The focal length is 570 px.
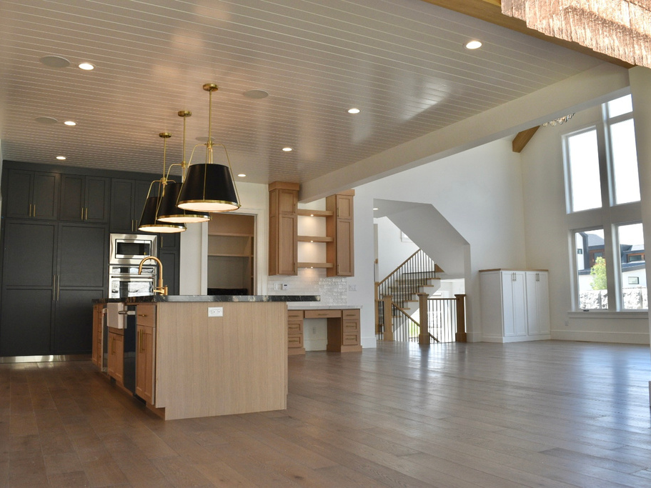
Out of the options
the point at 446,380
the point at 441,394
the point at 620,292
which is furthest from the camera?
the point at 620,292

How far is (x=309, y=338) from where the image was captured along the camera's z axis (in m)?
9.78

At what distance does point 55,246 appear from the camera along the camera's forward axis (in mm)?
7941

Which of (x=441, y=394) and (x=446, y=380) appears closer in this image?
(x=441, y=394)

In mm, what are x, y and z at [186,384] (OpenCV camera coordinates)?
(-980, 985, 4025)

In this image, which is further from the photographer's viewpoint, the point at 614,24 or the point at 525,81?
the point at 525,81

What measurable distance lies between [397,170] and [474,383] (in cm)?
299

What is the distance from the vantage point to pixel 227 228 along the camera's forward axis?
10.6 metres

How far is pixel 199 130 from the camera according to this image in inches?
261

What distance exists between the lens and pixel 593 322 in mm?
11142

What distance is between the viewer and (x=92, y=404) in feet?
15.1

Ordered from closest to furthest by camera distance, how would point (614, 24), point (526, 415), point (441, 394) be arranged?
point (614, 24)
point (526, 415)
point (441, 394)

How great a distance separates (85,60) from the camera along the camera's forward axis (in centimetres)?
468

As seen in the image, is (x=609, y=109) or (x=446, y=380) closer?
(x=446, y=380)

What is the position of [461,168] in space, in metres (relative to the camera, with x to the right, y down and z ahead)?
(2.75, -1.51, 11.60)

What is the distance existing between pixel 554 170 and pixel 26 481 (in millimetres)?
11500

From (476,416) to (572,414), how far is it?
0.68 metres

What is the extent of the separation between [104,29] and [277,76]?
4.92 ft

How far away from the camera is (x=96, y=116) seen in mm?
6068

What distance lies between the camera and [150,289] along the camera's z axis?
333 inches

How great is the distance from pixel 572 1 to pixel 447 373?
5.22 meters

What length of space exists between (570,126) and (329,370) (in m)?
7.99

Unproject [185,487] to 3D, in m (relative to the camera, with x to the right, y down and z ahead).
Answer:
(-0.60, 1.05, 2.46)
